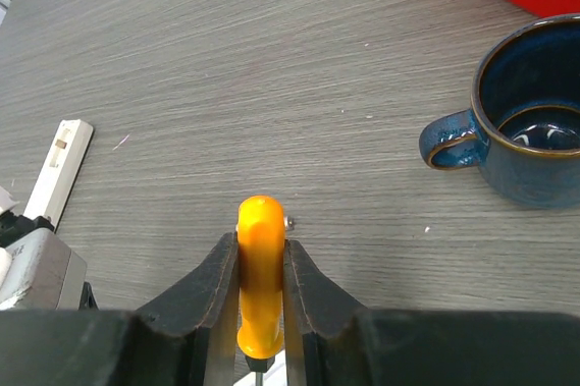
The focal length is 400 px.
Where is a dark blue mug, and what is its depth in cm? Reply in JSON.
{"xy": [524, 130], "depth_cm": 21.8}
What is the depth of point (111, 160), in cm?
40.6
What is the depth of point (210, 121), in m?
0.36
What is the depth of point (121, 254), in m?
0.35
